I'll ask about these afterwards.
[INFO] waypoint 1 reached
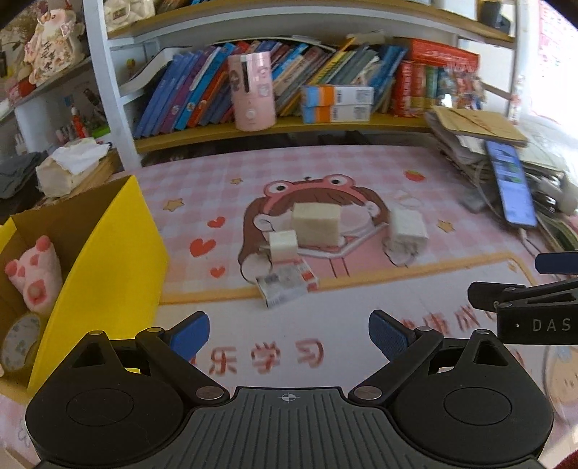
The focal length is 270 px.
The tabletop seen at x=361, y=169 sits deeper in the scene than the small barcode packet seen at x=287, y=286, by 7.4 in.
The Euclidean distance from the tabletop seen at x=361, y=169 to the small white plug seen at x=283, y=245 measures 9.7 in.
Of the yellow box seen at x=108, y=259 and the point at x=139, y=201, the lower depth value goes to the yellow box seen at x=108, y=259.
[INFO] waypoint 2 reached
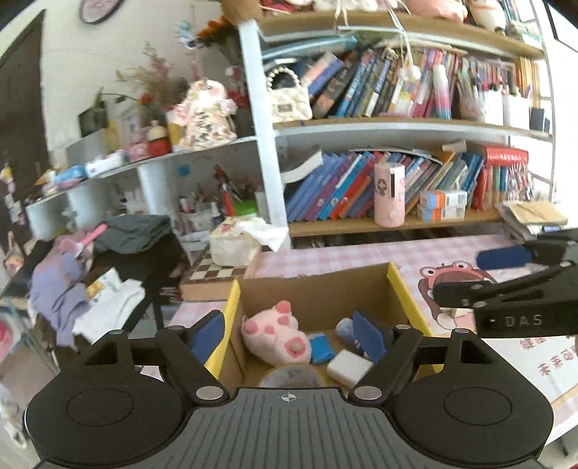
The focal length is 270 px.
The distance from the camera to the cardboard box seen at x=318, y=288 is 15.6 in.
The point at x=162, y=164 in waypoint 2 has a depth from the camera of 32.8 in.
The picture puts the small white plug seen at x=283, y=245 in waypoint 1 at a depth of 10.9 in.
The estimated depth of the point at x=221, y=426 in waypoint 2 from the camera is 1.9 in.
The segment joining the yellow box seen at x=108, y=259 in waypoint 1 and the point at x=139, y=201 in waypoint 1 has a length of 3.2 in.
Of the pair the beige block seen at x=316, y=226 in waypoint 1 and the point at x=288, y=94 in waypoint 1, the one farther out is the point at x=288, y=94 in waypoint 1.
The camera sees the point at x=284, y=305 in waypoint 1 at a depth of 9.9 in.
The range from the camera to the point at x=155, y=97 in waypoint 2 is 26.9 in.
